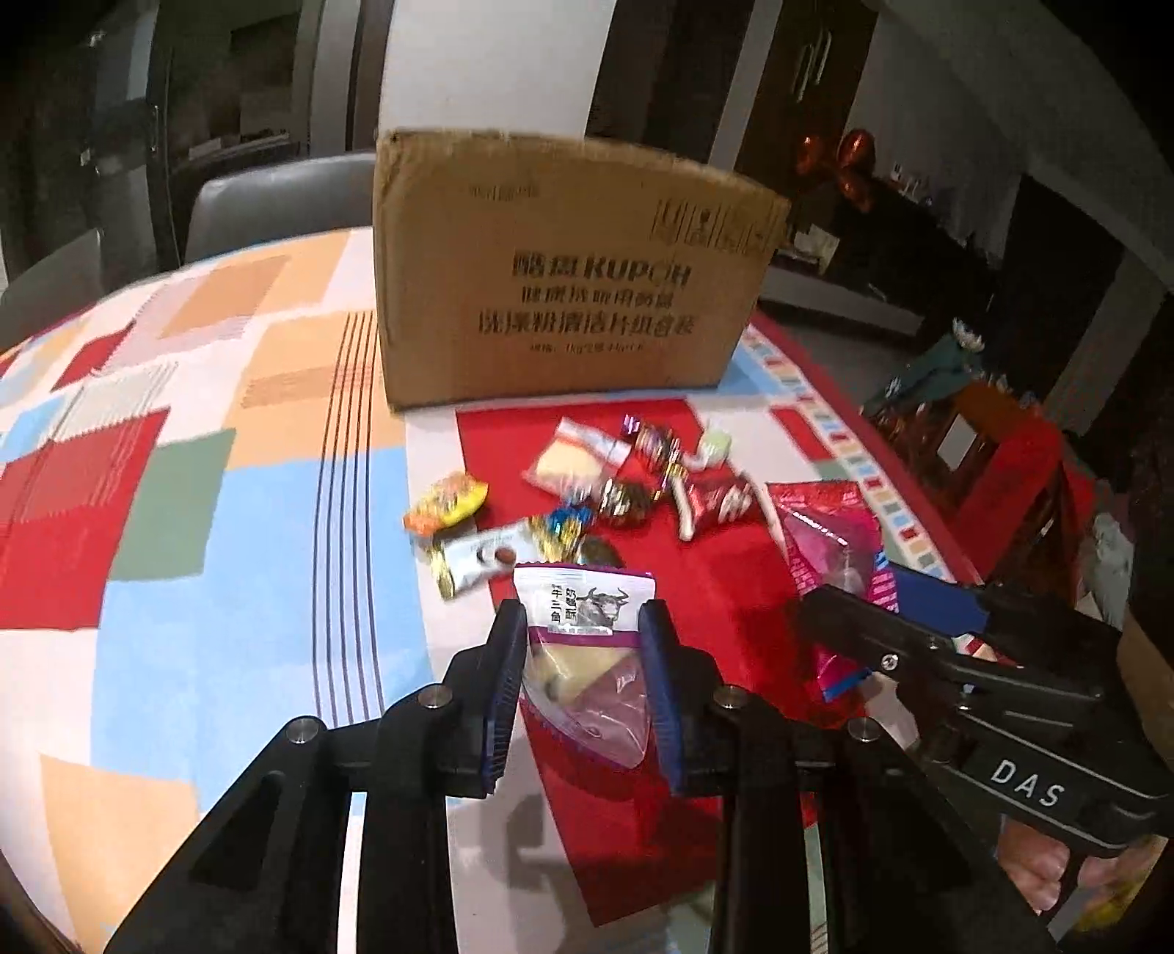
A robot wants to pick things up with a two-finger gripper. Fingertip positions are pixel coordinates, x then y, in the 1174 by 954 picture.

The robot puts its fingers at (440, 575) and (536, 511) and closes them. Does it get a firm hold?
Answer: No

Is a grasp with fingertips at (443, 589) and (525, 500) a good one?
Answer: No

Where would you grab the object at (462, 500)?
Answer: [[411, 493], [491, 543]]

